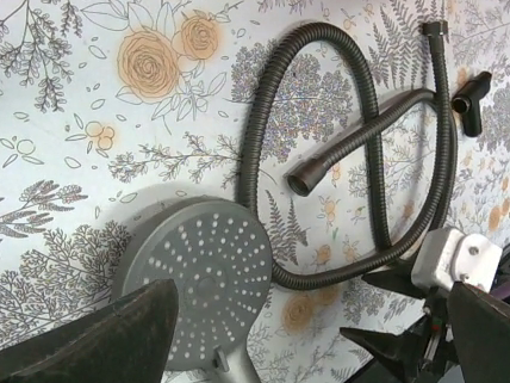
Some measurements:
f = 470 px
Prompt: If the handle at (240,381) were removed, would the number of items to the right of the gripper, from the camera's view, go down?
A) yes B) no
Response: B

Prompt: Would packing the handle away shrink the tally of items right of the gripper in the camera's view?
A) yes B) no
Response: B

